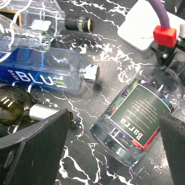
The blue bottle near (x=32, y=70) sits 21.0 centimeters from the gripper's fingertips.
